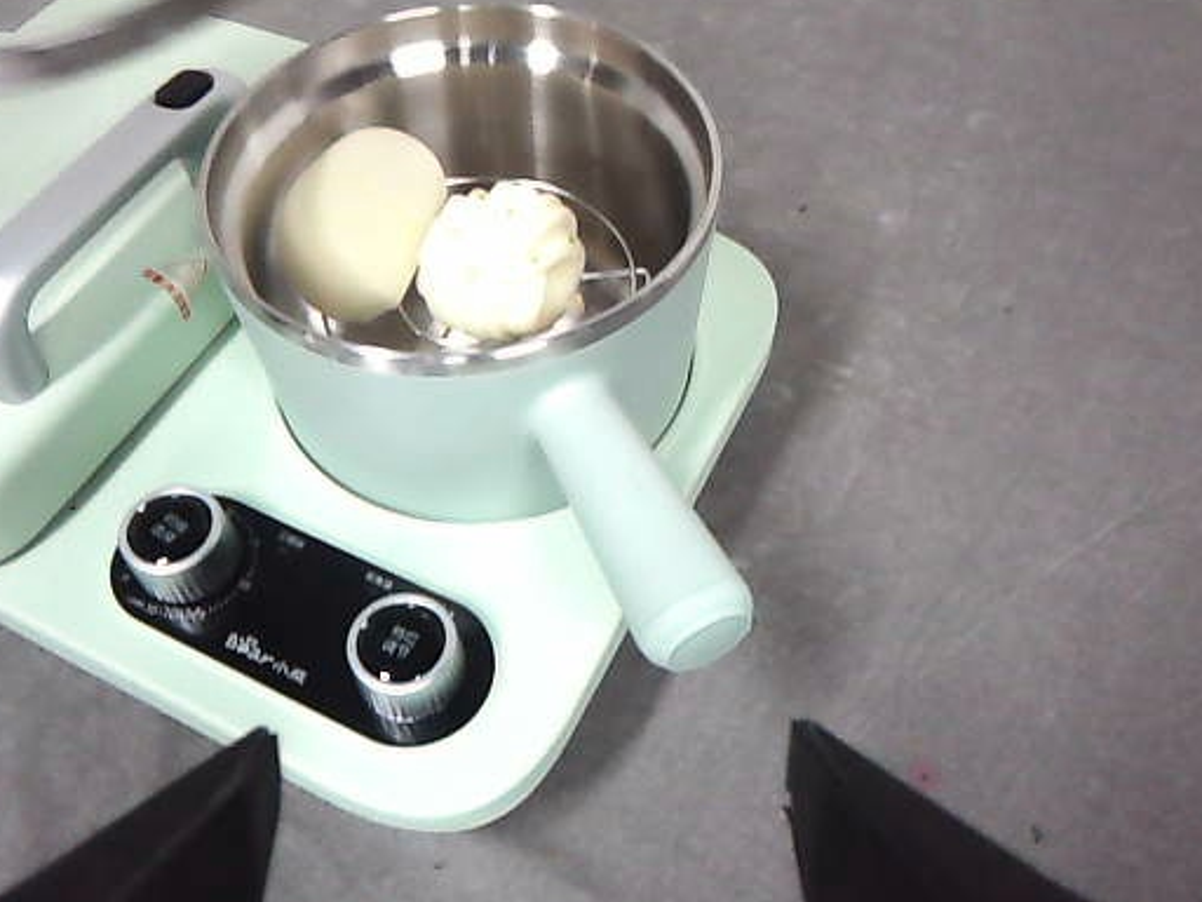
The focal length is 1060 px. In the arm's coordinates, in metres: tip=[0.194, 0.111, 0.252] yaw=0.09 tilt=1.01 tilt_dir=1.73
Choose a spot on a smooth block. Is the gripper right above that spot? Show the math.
Smooth block: pixel (358, 221)
Going straight down, the gripper lands: below the picture
Error right in the picture ≈ -0.066 m
Error up in the picture ≈ 0.222 m
Picture right, in the arm's axes = (cos(yaw), sin(yaw)) = (cos(0.09), sin(0.09)) = (0.996, 0.090)
Picture up, in the arm's axes = (-sin(yaw), cos(yaw)) = (-0.090, 0.996)
Move = error right × picture right + error up × picture up = -0.066 × (0.996, 0.090) + 0.222 × (-0.090, 0.996) = (-0.086, 0.215) m
New position = tip + move = (0.194, 0.111) + (-0.086, 0.215) = (0.108, 0.326) m
Distance to move = √((-0.086)² + 0.215²) = 0.232 m
Lined up (within 0.02 m)? 0.232 ≥ 0.02, so no
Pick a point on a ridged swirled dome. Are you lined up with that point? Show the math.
Ridged swirled dome: pixel (503, 259)
Going straight down, the gripper lands: below the picture
Error right in the picture ≈ -0.021 m
Error up in the picture ≈ 0.209 m
Picture right, in the arm's axes = (cos(yaw), sin(yaw)) = (cos(0.09), sin(0.09)) = (0.996, 0.090)
Picture up, in the arm's axes = (-sin(yaw), cos(yaw)) = (-0.090, 0.996)
Move = error right × picture right + error up × picture up = -0.021 × (0.996, 0.090) + 0.209 × (-0.090, 0.996) = (-0.040, 0.206) m
New position = tip + move = (0.194, 0.111) + (-0.040, 0.206) = (0.154, 0.317) m
Distance to move = √((-0.040)² + 0.206²) = 0.210 m
Lined up (within 0.02 m)? 0.210 ≥ 0.02, so no
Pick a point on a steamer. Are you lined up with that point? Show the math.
Steamer: pixel (466, 405)
Going straight down, the gripper lands: below the picture
Error right in the picture ≈ -0.030 m
Error up in the picture ≈ 0.148 m
Picture right, in the arm's axes = (cos(yaw), sin(yaw)) = (cos(0.09), sin(0.09)) = (0.996, 0.090)
Picture up, in the arm's axes = (-sin(yaw), cos(yaw)) = (-0.090, 0.996)
Move = error right × picture right + error up × picture up = -0.030 × (0.996, 0.090) + 0.148 × (-0.090, 0.996) = (-0.043, 0.145) m
New position = tip + move = (0.194, 0.111) + (-0.043, 0.145) = (0.151, 0.256) m
Distance to move = √((-0.043)² + 0.145²) = 0.151 m
Lined up (within 0.02 m)? 0.151 ≥ 0.02, so no
